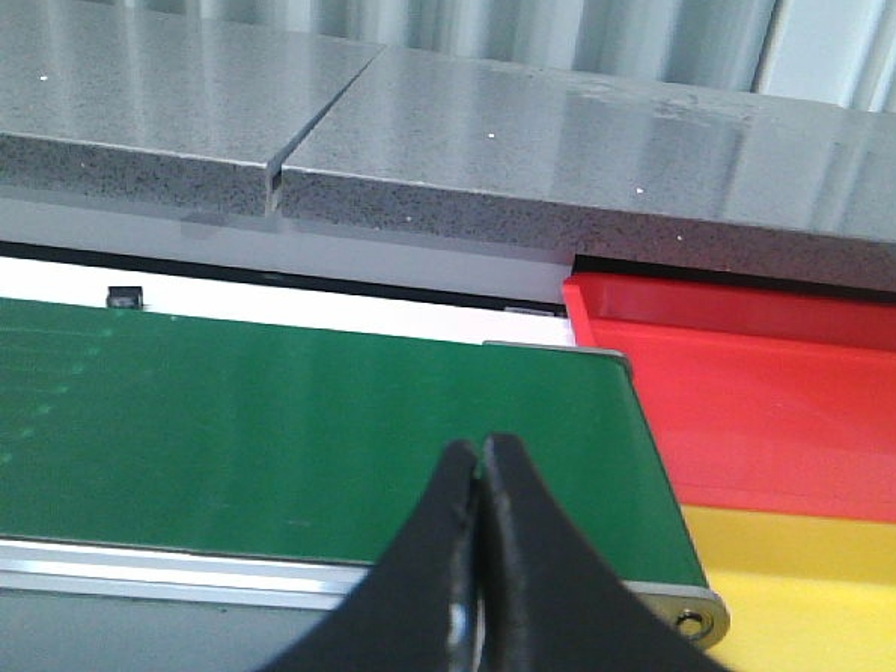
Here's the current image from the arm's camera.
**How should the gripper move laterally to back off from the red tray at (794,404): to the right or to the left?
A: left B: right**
A: left

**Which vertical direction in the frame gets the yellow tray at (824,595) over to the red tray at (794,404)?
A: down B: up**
B: up

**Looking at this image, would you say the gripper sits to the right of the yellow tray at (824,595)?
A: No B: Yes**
A: No

